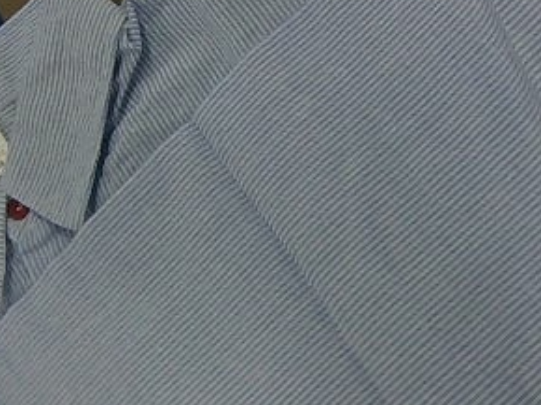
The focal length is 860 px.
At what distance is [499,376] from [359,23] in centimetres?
14.6

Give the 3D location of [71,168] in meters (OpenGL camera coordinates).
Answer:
(-0.089, 0.015, -0.393)

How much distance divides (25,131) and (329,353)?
0.173 m

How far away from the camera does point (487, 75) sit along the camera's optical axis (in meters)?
0.324

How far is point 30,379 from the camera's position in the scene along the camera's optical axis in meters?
0.397

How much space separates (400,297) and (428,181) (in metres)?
0.045

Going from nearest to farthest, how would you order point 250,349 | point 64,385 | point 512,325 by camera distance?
1. point 512,325
2. point 250,349
3. point 64,385

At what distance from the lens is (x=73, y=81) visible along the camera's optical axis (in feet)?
1.285

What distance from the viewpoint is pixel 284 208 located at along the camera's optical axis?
0.353 meters

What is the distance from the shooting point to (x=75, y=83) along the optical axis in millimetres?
391

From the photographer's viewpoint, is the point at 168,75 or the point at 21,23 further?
the point at 21,23

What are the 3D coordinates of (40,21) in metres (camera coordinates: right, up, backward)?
(-0.108, 0.085, -0.401)

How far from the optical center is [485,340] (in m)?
0.320

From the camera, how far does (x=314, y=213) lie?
34.8 cm

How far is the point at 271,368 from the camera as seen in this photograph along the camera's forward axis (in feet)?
1.162

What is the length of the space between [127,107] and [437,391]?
0.180 m

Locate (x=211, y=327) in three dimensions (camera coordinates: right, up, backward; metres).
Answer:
(-0.024, -0.051, -0.365)

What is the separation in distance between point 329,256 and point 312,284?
0.014 metres

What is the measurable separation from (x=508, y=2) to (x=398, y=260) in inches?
4.21

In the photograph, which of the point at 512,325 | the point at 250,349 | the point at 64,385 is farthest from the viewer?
the point at 64,385

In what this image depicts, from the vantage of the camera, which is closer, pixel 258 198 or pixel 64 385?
pixel 258 198

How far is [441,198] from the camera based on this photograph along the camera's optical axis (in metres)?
0.330
